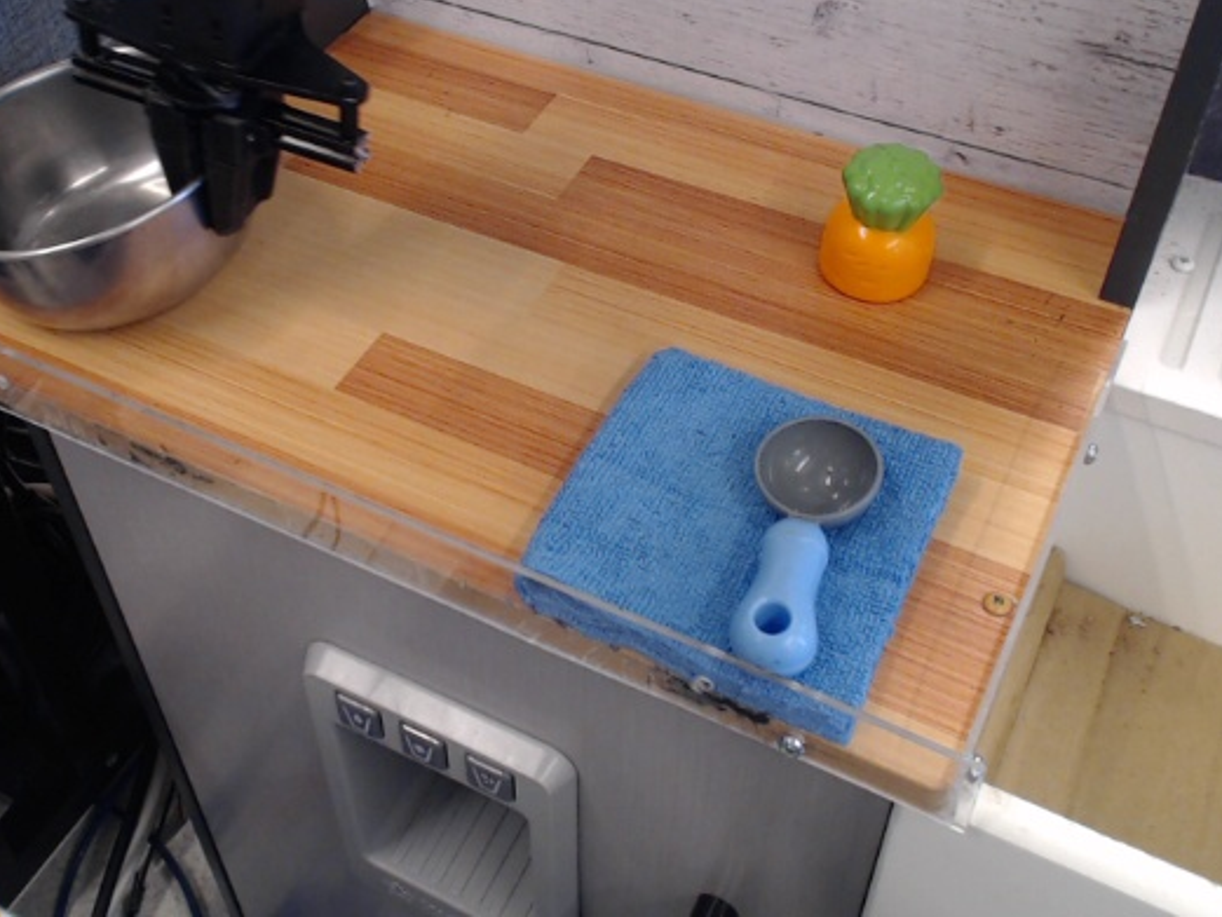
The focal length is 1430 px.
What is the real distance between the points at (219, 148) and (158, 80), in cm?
2.9
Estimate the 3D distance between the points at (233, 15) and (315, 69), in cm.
3.1
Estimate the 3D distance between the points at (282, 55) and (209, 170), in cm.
5.9
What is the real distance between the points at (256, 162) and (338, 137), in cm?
3.0
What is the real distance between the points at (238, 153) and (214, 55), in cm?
3.3
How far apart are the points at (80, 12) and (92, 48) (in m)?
0.015
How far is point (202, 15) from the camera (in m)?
0.422
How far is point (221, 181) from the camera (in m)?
0.461
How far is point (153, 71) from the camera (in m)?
0.453
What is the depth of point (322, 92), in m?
0.431
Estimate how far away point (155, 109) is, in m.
0.450
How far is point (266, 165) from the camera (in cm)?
48.2
